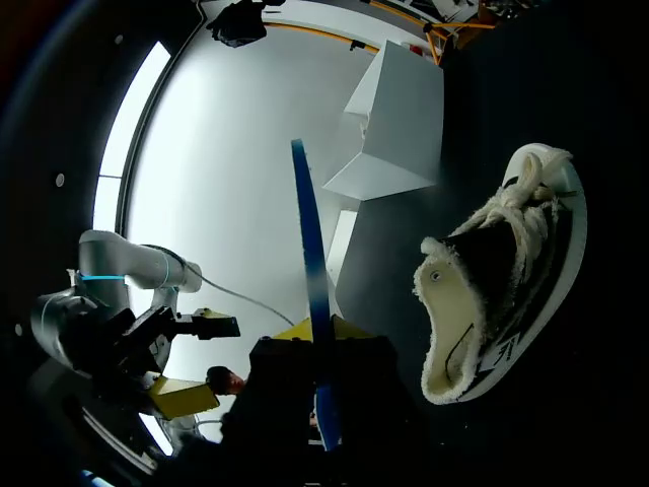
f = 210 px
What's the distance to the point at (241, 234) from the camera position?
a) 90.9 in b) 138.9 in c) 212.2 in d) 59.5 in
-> d)
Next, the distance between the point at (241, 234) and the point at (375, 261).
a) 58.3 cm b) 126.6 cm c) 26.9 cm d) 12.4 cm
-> b)
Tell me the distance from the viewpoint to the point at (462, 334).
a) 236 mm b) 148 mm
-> b)
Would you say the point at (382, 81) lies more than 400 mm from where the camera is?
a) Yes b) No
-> b)
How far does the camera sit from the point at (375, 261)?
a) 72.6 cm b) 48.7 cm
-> b)
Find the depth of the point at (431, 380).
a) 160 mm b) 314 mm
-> a)
